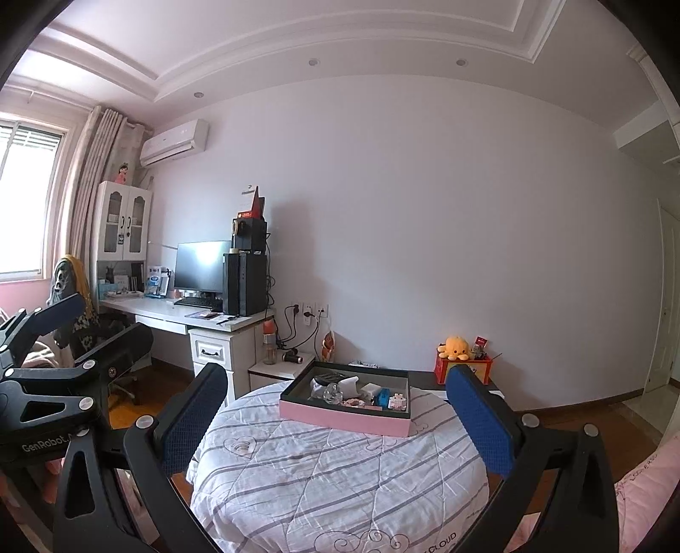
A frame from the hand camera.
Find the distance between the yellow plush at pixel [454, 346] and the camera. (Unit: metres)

1.333 m

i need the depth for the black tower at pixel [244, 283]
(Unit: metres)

1.415 m

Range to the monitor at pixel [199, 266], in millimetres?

1677 mm

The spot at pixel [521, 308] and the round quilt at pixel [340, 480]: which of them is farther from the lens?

the spot at pixel [521, 308]

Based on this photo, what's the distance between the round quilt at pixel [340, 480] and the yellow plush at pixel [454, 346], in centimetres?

119.9 cm

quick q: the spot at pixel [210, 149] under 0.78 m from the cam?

no

